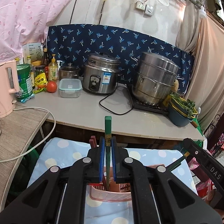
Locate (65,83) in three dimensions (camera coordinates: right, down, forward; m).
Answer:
(-0.300, -0.186, 0.620)

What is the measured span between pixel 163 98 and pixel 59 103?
2.130 feet

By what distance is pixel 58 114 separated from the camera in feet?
1.544

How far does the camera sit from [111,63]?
2.032ft

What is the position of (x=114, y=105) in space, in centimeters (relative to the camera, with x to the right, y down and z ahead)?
(1.4, -3.6, 64.9)

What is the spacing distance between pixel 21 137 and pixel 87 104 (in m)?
0.400

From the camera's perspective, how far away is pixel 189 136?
0.565 metres

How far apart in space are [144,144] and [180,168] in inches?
15.66

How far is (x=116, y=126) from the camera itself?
501 mm

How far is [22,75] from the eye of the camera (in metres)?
0.379

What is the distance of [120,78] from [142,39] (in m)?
0.435

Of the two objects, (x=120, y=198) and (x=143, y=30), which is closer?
(x=120, y=198)

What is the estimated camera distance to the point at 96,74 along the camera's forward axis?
0.620 metres

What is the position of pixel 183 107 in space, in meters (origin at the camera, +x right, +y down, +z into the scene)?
(0.445, -0.030, 0.549)

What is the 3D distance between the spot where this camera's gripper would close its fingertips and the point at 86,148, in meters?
0.308

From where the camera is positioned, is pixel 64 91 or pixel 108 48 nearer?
pixel 64 91

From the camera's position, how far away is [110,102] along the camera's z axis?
0.674 metres

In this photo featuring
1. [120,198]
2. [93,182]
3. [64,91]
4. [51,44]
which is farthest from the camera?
[51,44]

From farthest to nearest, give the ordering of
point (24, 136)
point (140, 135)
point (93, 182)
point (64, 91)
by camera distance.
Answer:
1. point (64, 91)
2. point (140, 135)
3. point (24, 136)
4. point (93, 182)

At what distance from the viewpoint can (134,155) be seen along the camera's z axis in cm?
41.4

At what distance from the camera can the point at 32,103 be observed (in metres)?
0.482

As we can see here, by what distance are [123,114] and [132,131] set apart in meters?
0.127

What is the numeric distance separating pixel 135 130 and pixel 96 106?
0.843 ft

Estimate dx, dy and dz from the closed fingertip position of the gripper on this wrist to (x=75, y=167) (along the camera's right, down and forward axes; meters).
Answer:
(-0.021, 0.007, -0.063)

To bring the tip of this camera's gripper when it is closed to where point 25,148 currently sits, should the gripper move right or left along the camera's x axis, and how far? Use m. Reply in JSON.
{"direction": "left", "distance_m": 0.280}

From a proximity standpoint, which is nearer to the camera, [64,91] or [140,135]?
[140,135]

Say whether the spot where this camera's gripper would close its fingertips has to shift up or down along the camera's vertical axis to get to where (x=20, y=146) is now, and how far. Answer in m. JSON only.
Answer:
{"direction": "down", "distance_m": 0.082}
